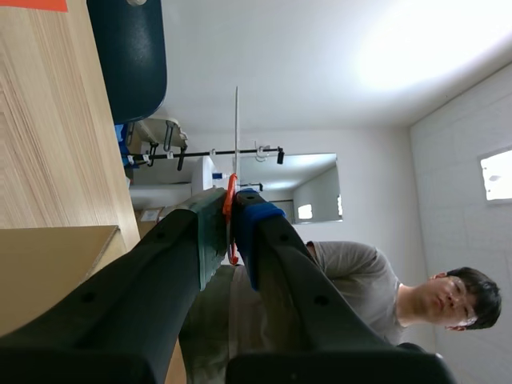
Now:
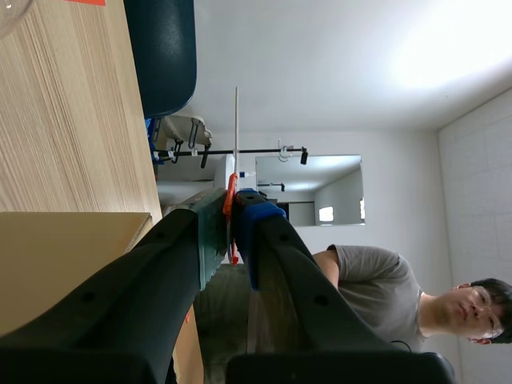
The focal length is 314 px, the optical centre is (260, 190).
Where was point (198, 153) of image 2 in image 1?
[174, 155]
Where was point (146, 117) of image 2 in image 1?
[116, 124]
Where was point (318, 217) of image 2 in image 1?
[298, 215]
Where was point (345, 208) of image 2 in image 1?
[323, 205]
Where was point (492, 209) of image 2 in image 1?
[461, 201]
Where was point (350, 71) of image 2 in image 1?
[322, 71]
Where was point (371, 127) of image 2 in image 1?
[345, 125]
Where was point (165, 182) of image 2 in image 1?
[140, 187]
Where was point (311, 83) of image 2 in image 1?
[285, 83]
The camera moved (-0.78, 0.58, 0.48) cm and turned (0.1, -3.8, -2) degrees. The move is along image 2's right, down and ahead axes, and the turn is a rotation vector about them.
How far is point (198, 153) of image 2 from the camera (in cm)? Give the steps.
Match in image 1: (174, 155)
Lens distortion: small
Without the rotation = (174, 155) rotated by (-0.1, 3.8, 2) degrees = (197, 154)
Parallax in x = 197 − 198 = -1 px, too small to triangulate
Estimated depth ≈ 184.5 cm
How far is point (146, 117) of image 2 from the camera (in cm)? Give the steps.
Match in image 1: (116, 124)
Lens distortion: small
Without the rotation = (116, 124) rotated by (-0.1, 3.8, 2) degrees = (143, 122)
Parallax in y = 122 − 117 = 5 px, too small to triangulate
Estimated depth ≈ 53.0 cm
